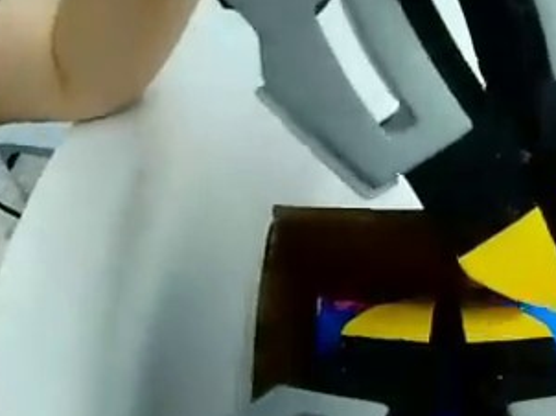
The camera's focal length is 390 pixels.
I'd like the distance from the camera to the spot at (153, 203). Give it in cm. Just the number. 21.9
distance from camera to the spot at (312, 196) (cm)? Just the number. 21.0
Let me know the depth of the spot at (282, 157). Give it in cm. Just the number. 22.8
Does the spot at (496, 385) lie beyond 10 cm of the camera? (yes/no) no
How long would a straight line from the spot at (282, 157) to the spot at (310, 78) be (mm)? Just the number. 164
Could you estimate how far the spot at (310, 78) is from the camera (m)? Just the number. 0.064
